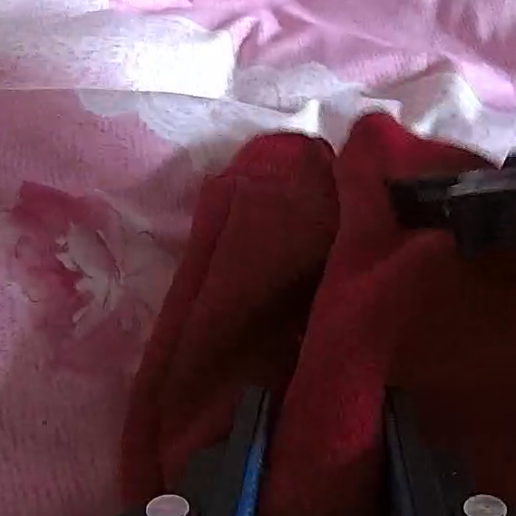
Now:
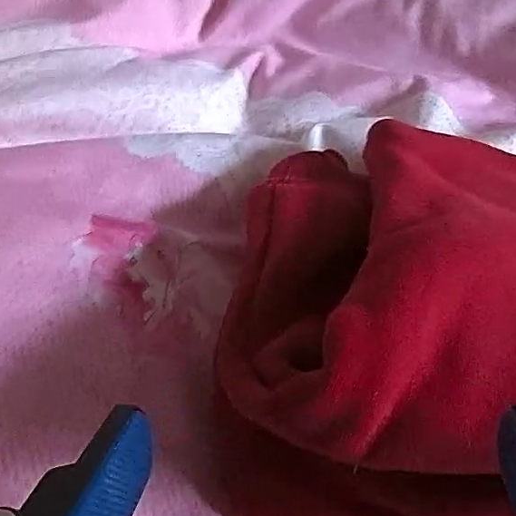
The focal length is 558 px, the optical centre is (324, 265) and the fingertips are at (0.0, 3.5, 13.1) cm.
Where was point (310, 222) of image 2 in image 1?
[271, 232]
